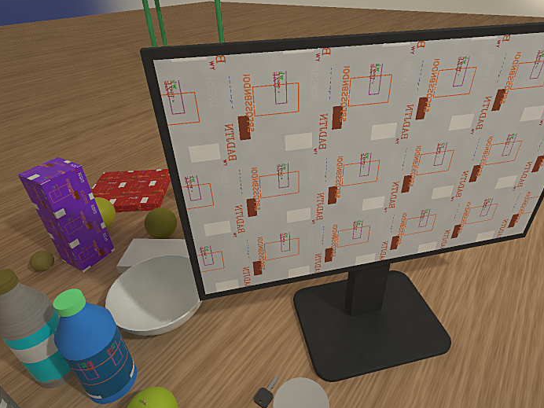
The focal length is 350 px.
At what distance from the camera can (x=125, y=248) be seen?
751 millimetres

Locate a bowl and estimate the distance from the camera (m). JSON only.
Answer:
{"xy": [154, 295], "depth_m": 0.636}

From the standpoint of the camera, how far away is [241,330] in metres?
0.57

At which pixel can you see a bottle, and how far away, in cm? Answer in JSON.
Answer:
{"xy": [93, 347], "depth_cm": 43.1}

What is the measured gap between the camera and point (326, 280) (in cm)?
65.0

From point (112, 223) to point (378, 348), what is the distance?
2.089 feet

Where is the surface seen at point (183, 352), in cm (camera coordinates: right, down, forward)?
(-13.6, 22.9, 54.8)

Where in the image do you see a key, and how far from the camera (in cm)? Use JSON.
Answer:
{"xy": [265, 395], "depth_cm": 48.5}

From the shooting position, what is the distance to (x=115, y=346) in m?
0.46

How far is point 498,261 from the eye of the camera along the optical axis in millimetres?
665

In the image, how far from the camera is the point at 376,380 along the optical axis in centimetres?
49.5

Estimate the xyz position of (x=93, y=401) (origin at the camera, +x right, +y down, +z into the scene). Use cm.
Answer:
(-24.3, 27.0, 49.5)

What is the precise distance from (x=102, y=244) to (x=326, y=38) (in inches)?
24.12

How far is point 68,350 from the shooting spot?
16.59 inches

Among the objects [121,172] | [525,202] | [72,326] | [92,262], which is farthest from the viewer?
[121,172]

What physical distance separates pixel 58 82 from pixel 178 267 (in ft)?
5.63

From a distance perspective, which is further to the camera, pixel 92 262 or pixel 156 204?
pixel 156 204

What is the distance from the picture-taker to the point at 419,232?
47.4 centimetres

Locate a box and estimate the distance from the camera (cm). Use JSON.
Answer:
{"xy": [68, 211], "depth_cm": 63.6}

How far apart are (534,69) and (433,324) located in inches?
15.34

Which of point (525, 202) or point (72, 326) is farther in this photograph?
point (525, 202)
